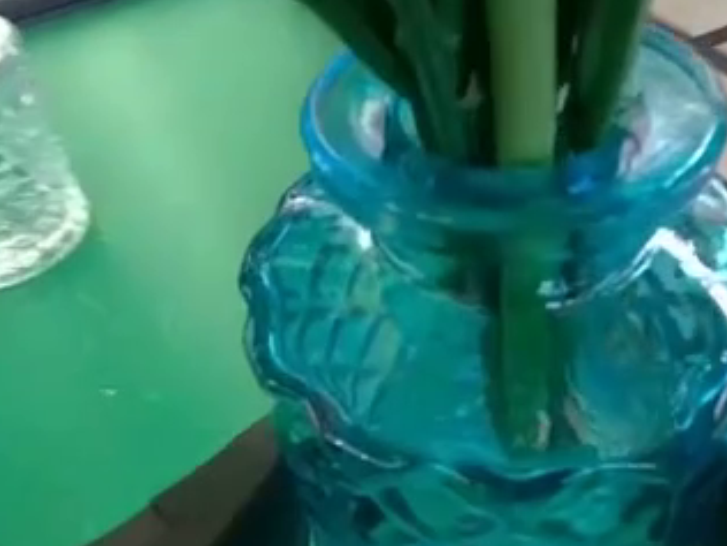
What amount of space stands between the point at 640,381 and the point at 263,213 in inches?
8.73

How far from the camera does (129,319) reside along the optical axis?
24.8cm

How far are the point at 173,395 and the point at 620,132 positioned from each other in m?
0.179

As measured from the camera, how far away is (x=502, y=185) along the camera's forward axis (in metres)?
0.063

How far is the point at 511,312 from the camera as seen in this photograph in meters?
0.068

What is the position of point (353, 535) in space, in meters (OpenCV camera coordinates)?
(-0.001, 0.029, 0.080)

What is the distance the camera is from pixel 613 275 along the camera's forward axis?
68mm

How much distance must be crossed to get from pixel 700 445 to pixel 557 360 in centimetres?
1.7

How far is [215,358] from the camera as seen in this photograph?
228 millimetres

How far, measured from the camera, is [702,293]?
70 millimetres

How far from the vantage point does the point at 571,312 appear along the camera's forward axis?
6.9 centimetres

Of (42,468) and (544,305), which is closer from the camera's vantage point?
(544,305)

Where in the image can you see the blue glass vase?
(511, 443)

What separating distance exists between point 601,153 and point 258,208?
0.223m

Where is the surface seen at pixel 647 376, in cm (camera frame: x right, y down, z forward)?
(2.7, 1.0, 6.8)

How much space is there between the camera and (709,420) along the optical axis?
0.222 ft

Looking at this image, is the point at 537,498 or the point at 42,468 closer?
the point at 537,498

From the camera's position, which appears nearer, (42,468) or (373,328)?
(373,328)
